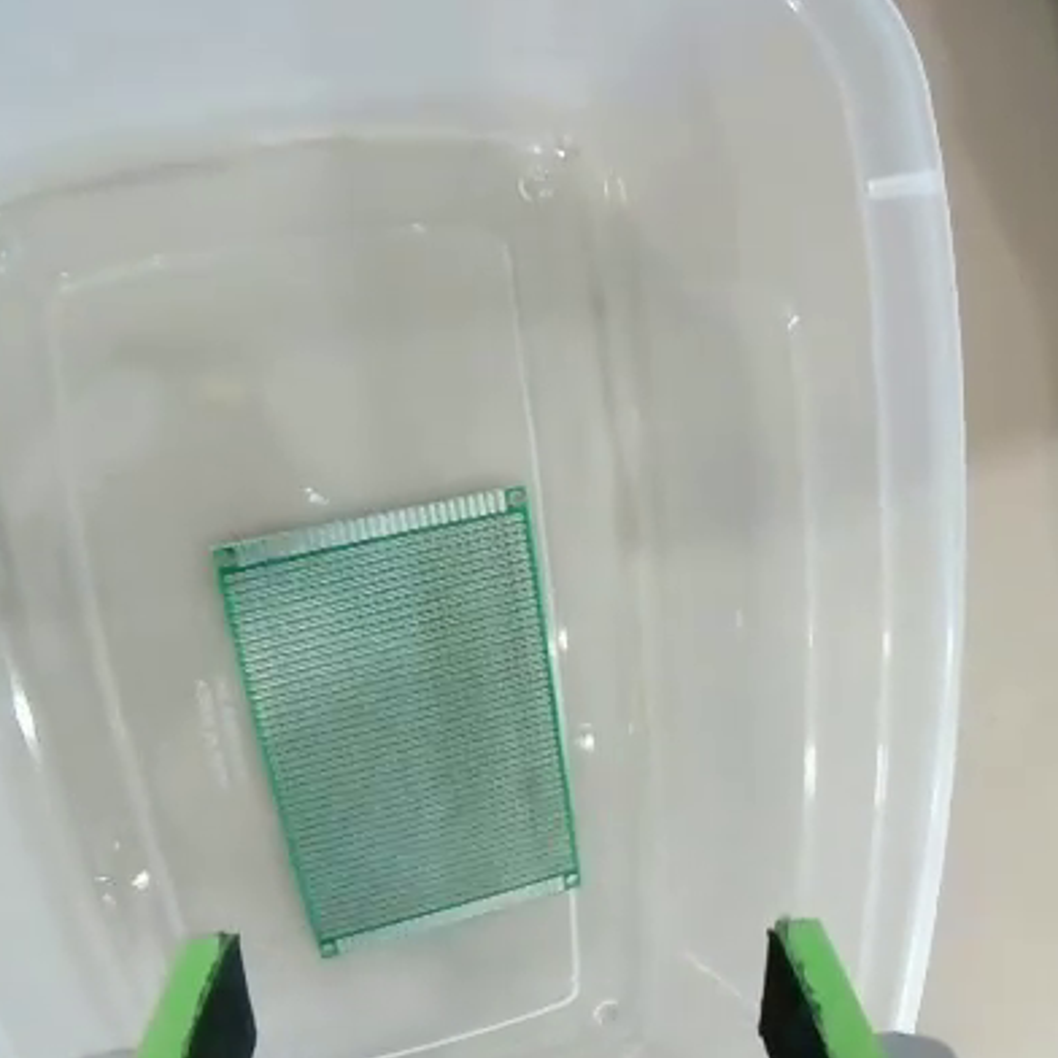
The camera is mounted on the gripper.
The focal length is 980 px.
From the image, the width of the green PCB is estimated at 3.1 inches.
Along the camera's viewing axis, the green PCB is 9.6 inches out.
